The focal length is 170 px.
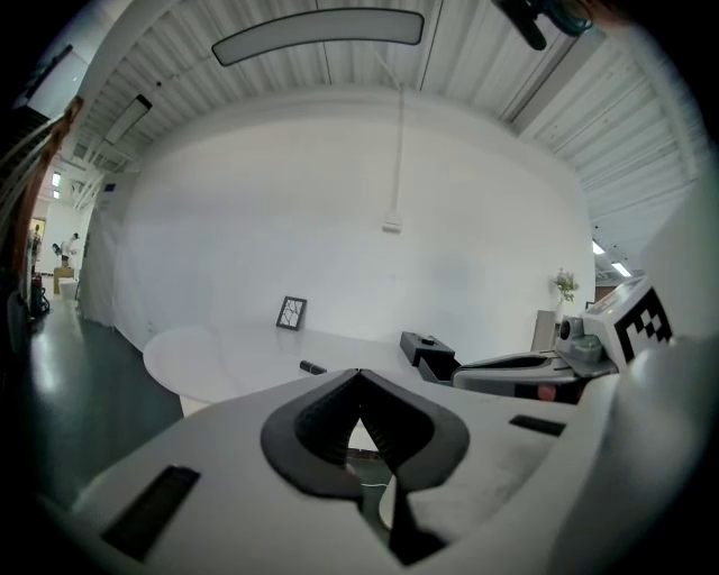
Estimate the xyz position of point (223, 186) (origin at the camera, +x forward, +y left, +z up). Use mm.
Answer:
(846, 892, 667)

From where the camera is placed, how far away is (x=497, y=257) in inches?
30.32

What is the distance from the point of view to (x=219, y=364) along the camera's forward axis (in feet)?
1.067

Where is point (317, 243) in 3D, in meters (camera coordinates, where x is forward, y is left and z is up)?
(0.806, 0.201, 0.220)

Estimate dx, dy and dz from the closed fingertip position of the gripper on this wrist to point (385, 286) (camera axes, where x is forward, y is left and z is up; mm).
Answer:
(677, -120, 58)

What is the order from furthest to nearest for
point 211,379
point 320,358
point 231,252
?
point 231,252
point 320,358
point 211,379

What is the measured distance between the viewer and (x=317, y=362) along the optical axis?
0.474 m

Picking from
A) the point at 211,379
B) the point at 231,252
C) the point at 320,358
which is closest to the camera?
the point at 211,379

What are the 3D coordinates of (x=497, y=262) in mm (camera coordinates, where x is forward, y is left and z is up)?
(769, -753, 140)

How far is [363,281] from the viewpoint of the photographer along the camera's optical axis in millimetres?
792

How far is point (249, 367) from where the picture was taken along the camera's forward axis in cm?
35.5

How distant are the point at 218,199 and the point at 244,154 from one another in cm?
36.0

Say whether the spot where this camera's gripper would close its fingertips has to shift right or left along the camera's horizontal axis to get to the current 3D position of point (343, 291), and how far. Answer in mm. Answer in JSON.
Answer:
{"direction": "left", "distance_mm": 79}

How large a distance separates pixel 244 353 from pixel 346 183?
87.7 centimetres

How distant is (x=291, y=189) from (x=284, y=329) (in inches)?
29.10

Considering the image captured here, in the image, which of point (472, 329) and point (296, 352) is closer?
point (296, 352)

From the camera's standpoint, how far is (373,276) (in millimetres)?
791

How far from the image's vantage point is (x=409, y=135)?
31.93 inches

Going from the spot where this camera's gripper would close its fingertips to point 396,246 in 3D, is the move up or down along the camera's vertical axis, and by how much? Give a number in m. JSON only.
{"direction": "up", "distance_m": 0.253}

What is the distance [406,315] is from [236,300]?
89.3cm

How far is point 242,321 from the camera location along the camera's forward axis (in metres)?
0.807

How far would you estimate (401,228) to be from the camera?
793 mm

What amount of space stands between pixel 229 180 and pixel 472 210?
1.495 m

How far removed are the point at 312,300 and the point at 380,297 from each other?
32.1cm

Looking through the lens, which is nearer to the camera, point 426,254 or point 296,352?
point 296,352

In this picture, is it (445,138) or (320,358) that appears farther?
(445,138)

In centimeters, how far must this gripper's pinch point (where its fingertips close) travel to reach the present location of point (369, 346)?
62.0
